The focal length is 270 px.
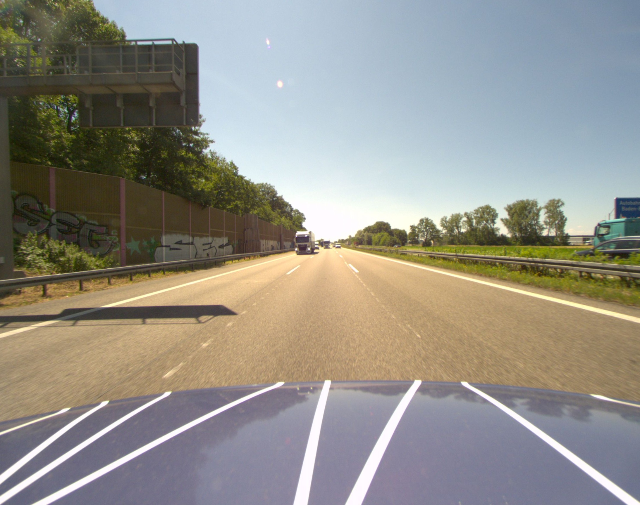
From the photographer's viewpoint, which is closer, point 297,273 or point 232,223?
point 297,273

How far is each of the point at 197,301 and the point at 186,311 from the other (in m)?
1.12

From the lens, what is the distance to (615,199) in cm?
2440

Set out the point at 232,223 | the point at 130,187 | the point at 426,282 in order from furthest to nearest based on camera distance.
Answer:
the point at 232,223
the point at 130,187
the point at 426,282

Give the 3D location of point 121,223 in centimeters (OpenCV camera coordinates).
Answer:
(-1223, -180, 1683)

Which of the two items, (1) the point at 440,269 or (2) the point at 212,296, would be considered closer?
(2) the point at 212,296

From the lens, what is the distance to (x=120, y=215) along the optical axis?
662 inches

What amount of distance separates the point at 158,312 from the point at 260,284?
4.87 m

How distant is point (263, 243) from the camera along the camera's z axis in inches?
1811

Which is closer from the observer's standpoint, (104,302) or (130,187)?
(104,302)

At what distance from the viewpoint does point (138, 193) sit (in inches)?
720

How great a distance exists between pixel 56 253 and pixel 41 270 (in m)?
1.28

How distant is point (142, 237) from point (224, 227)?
1426cm

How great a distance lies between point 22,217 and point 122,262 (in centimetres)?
479

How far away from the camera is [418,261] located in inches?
786

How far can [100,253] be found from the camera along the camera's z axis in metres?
16.2

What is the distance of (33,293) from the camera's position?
9.45m

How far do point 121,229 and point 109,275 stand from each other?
6207 millimetres

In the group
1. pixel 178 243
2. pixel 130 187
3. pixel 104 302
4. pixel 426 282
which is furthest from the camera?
pixel 178 243

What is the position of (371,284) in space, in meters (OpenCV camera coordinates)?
(2.10, 1.28, 10.64)

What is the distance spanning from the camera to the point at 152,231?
1968cm

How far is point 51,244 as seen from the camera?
1477 cm

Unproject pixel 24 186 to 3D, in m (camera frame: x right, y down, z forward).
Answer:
(-15.06, -3.38, 14.07)
